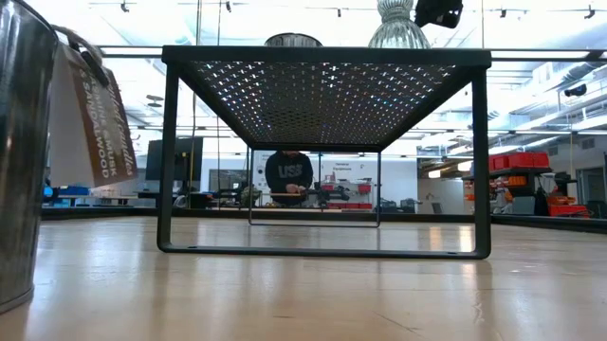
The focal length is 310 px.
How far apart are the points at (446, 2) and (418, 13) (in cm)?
3.8
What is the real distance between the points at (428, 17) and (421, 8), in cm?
2.7
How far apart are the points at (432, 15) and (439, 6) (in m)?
0.014
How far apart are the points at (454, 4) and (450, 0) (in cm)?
1.7
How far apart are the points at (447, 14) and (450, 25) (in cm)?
1.9
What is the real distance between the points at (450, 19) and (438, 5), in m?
0.090
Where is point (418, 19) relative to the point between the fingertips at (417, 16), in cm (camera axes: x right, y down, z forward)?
0.4, -0.1, 0.9
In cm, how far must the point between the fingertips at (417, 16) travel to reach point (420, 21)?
1.0
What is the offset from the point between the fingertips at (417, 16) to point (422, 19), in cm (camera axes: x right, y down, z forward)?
0.9, 0.0, 0.7
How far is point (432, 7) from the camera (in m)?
0.405
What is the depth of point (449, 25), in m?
0.475
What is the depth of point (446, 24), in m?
0.478
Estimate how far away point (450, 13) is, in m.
0.473
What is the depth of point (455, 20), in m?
0.458
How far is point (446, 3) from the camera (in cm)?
40.4
